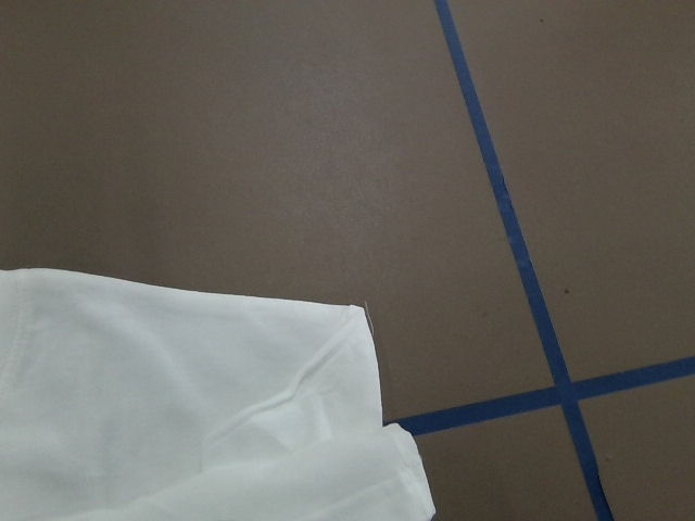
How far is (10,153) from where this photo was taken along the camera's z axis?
29.6 centimetres

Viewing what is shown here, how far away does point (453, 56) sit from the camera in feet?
1.175

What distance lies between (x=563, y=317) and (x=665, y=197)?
0.121 metres

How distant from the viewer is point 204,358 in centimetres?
26.8

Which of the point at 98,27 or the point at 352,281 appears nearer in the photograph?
the point at 352,281

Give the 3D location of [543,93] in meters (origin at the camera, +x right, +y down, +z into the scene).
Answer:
(0.138, -0.117, 0.356)

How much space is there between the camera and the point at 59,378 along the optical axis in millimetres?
257

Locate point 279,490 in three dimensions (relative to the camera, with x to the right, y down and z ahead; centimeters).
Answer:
(-3.3, 11.2, 24.2)

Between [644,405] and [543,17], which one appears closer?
[644,405]

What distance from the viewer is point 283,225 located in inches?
11.81

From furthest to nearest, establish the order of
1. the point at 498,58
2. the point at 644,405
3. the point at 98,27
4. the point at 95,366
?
the point at 498,58 > the point at 98,27 > the point at 644,405 > the point at 95,366

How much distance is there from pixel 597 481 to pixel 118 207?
1.006 ft

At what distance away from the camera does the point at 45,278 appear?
0.896 feet

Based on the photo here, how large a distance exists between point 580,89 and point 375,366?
251mm

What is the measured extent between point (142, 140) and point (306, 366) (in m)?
0.171

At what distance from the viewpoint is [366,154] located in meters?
0.323

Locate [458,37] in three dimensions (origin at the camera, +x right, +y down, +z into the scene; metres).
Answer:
(0.080, -0.161, 0.365)

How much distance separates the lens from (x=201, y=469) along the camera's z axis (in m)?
0.248

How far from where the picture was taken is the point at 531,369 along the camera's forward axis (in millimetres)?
285

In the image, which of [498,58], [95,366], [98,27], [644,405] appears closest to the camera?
[95,366]

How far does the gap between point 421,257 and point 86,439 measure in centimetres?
20.3

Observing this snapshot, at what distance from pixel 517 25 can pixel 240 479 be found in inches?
14.15

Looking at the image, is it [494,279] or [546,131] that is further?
[546,131]
